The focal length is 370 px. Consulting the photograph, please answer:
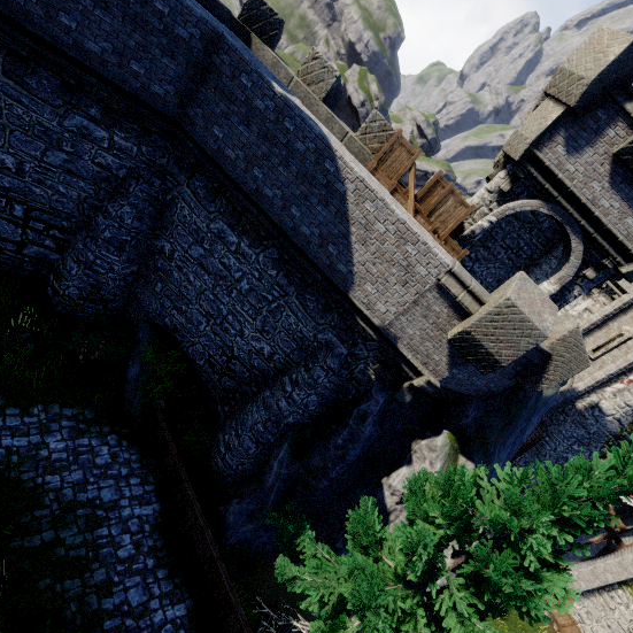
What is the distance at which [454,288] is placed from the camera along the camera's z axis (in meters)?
9.29

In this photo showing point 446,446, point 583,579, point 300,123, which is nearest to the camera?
point 300,123

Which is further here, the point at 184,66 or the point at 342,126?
the point at 342,126

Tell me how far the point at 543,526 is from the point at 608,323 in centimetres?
2249

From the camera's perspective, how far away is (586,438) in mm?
22752

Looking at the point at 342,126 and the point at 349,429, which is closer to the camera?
the point at 349,429

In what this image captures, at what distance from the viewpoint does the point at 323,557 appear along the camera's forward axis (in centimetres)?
809

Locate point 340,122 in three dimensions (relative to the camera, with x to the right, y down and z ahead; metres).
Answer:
(0.85, -6.76, 13.13)

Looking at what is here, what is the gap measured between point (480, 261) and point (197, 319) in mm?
12663

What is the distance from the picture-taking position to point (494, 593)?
577cm

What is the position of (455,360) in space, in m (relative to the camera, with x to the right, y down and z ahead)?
(3.82, 1.21, 9.97)

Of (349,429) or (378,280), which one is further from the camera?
(349,429)

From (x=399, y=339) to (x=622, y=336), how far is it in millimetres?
19545

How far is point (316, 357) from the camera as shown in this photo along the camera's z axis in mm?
11869

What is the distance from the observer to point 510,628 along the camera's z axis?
1759 cm

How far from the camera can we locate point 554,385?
10820 millimetres

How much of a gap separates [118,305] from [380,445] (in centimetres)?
1080

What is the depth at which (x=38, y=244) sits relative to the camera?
12962 millimetres

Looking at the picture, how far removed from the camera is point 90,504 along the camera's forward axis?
9.96 metres

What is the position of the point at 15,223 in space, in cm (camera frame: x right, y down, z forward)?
(-978, -300, 1230)

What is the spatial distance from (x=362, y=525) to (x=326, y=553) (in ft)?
4.61

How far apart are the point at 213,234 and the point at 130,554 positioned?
30.9ft

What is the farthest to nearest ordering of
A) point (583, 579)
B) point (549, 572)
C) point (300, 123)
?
1. point (583, 579)
2. point (300, 123)
3. point (549, 572)
